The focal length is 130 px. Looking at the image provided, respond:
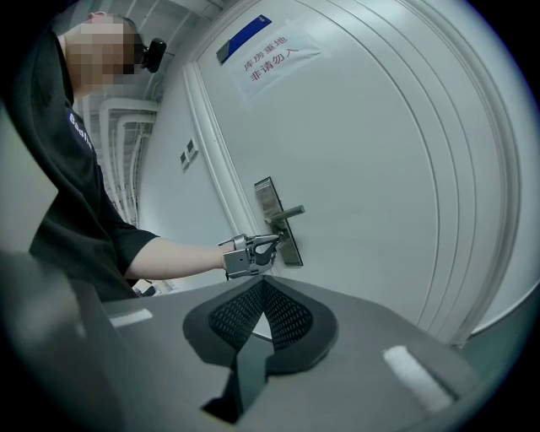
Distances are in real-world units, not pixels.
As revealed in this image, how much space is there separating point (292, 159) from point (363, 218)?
0.26m

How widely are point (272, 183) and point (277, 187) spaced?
0.02m

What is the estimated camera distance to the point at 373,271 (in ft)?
1.04

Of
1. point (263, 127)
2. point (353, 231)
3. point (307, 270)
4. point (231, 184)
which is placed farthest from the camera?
point (231, 184)

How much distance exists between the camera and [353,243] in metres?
0.33

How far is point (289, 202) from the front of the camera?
404 mm

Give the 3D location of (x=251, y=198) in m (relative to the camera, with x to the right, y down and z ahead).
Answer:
(-0.072, -0.059, 0.476)

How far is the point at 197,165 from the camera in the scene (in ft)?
1.91

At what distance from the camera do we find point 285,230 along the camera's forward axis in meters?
0.43

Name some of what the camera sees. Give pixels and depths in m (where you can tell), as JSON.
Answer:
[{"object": "lock plate", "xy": [272, 202], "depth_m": 0.424}, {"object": "paper notice", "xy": [272, 53]}]

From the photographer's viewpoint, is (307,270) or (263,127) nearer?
(263,127)

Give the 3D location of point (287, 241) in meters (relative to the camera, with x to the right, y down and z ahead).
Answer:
(0.061, 0.097, 0.441)

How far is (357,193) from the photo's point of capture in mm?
295

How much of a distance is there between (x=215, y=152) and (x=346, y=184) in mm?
498

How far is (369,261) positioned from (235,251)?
396 millimetres

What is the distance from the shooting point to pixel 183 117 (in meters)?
0.55

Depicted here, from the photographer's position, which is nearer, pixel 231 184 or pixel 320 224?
pixel 320 224

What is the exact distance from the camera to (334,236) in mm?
359
